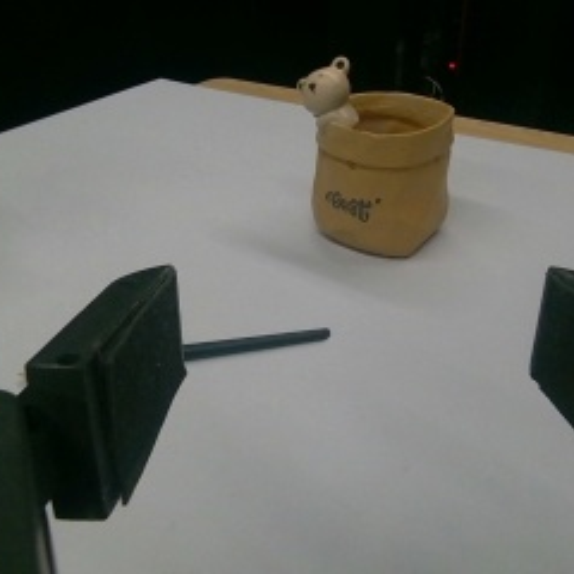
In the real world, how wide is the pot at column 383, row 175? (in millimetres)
76 mm.
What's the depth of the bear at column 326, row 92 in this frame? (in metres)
0.279 m.
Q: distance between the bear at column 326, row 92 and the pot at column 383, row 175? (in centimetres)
5.4 cm.
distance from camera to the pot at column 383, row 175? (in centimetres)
28.1 cm.
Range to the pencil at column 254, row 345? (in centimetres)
25.7 cm.
